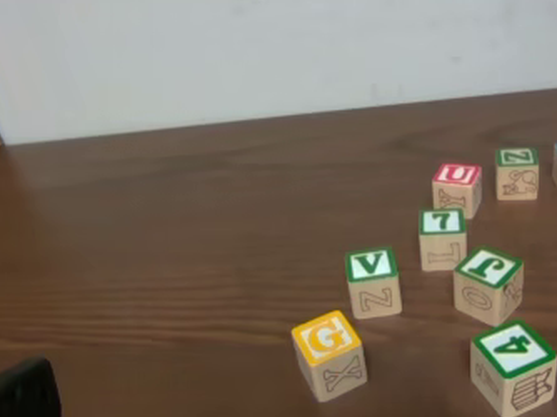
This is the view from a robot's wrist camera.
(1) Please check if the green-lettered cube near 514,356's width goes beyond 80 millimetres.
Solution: No.
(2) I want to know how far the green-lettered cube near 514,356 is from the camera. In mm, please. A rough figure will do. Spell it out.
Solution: Two hundred fifty-nine millimetres.
